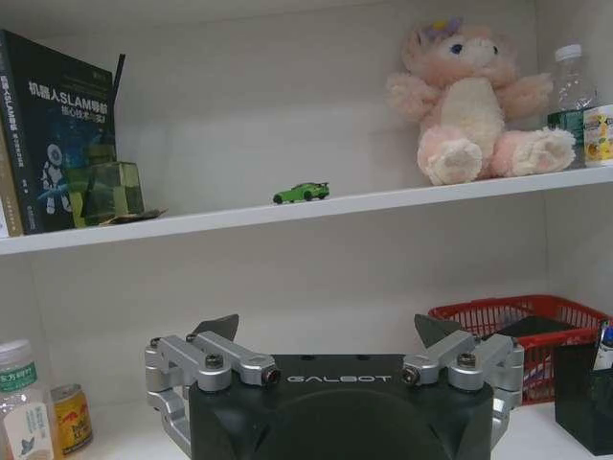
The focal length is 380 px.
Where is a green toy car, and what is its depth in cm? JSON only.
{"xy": [302, 192], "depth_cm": 50.6}
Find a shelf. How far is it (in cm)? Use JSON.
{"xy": [288, 214], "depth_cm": 45.0}
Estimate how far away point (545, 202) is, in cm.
69.7
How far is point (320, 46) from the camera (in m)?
0.657
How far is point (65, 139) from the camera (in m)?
0.551
